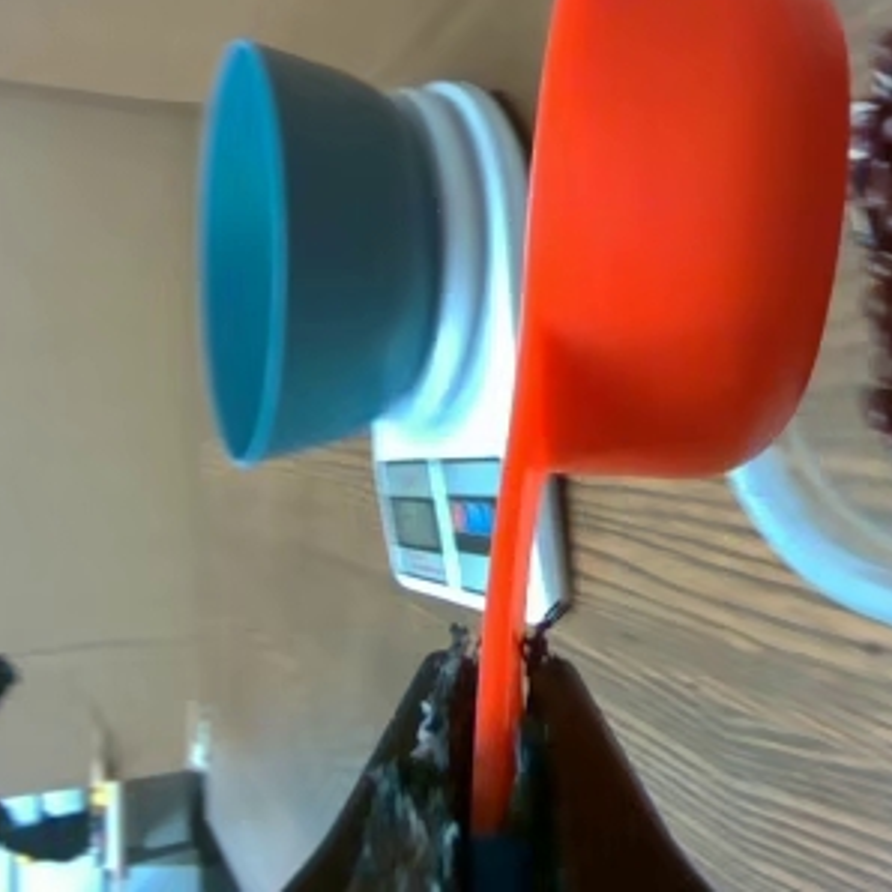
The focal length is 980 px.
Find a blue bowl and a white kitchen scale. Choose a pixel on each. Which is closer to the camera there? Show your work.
Blue bowl: at (315, 163), depth: about 32.2 cm
White kitchen scale: at (444, 426), depth: about 40.1 cm
Compare the depths: 32.2 < 40.1
Closer to the camera: blue bowl
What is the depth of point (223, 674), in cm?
99.8
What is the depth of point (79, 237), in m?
1.080
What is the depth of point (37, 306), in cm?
106.3
